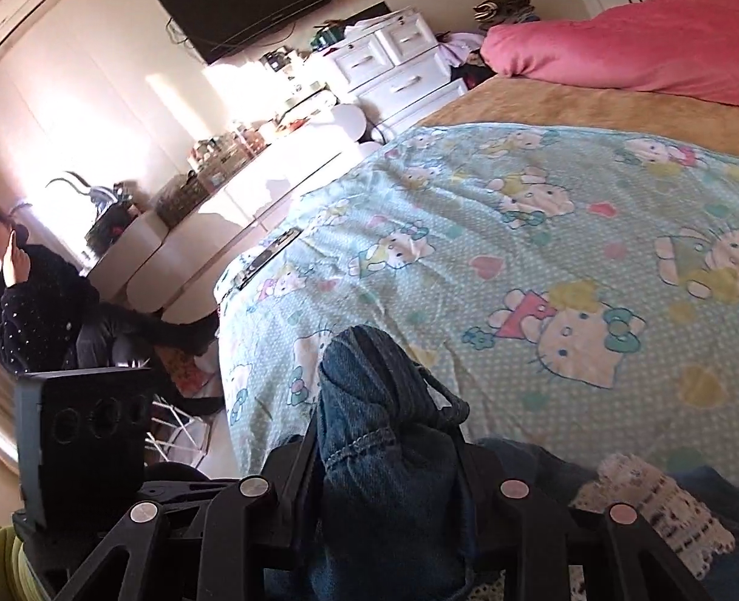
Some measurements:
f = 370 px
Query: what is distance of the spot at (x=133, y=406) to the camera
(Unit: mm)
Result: 168 mm
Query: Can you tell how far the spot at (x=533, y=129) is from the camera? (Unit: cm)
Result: 49 cm
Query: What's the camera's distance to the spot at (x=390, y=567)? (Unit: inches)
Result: 3 in
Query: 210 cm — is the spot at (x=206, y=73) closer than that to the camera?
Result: yes
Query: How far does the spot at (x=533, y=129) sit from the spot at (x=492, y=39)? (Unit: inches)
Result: 18 in
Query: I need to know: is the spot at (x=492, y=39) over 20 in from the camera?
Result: yes
